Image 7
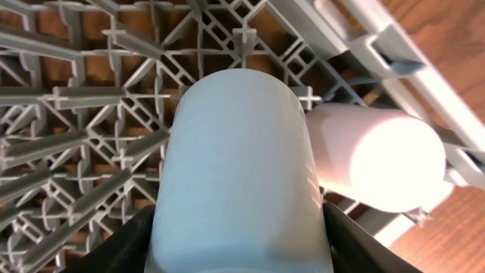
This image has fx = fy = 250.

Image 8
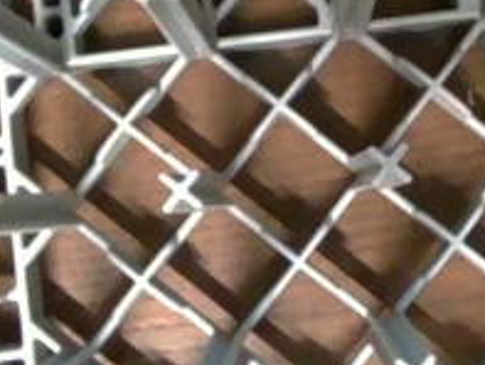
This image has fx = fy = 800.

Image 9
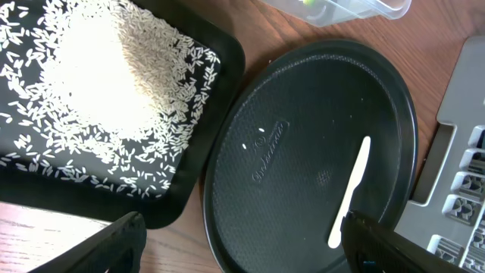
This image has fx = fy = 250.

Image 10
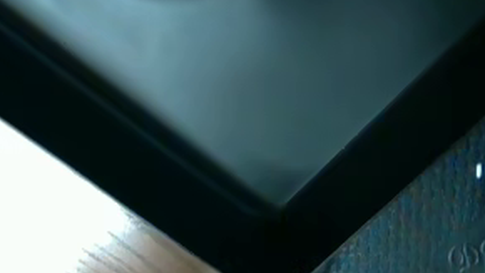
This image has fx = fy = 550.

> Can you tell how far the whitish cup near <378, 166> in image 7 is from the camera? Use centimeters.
Estimated at 13.8 cm.
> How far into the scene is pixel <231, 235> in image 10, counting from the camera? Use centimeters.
That's 23.7 cm.
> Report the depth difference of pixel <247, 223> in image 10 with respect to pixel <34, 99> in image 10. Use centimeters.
Estimated 3.3 cm.
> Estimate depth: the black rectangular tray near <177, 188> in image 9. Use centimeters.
Roughly 25.6 cm.
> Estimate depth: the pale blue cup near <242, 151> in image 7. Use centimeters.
I'd estimate 8.0 cm.
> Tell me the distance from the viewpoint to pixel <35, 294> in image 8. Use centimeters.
Pixel <35, 294> in image 8 sits about 28.7 cm away.
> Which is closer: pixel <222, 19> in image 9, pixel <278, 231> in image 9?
Pixel <222, 19> in image 9, it seems.
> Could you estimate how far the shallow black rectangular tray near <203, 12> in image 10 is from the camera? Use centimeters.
Depth: 21.3 cm.
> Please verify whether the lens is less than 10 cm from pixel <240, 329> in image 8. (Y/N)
N
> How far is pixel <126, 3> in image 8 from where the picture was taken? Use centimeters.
Roughly 29.0 cm.
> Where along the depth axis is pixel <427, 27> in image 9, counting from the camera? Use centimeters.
Maybe 38.7 cm.
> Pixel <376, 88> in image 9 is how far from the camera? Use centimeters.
Estimated at 35.9 cm.
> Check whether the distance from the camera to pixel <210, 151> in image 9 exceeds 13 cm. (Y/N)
Y
